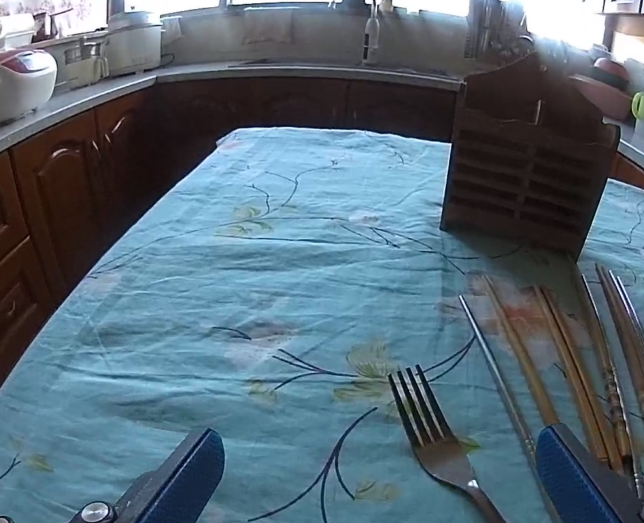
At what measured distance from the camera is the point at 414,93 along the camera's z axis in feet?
4.014

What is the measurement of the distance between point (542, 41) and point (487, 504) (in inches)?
71.21

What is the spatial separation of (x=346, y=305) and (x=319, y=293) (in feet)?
0.074

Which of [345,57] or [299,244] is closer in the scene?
[299,244]

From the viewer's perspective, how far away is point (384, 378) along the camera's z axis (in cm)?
20.7

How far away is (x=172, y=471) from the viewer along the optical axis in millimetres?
84

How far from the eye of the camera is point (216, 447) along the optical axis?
10.6 centimetres

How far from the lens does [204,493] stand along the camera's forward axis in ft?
0.304

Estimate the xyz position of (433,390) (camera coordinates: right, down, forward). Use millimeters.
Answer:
(58, 68, 199)

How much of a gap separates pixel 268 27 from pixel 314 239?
1697 mm

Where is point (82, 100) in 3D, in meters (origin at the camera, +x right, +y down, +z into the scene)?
(-0.714, -0.491, 0.970)

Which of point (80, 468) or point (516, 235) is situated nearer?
point (80, 468)

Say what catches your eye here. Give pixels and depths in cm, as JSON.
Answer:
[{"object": "whole fork", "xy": [464, 484], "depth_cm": 15.1}]

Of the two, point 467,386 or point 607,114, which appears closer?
point 467,386

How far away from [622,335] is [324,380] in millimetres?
223

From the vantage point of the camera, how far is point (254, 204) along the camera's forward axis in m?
0.392

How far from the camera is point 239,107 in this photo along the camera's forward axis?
4.343 feet

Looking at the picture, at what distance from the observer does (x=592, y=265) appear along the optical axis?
323 mm
